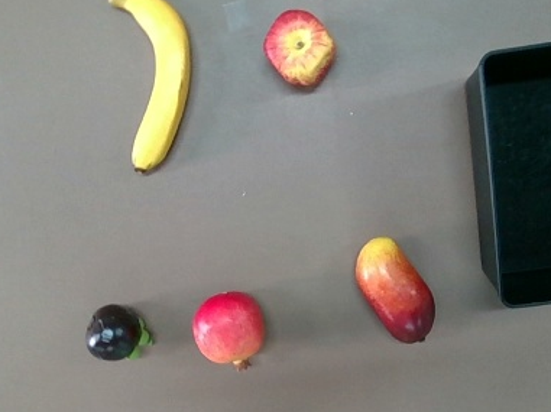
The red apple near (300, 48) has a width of 73 mm.
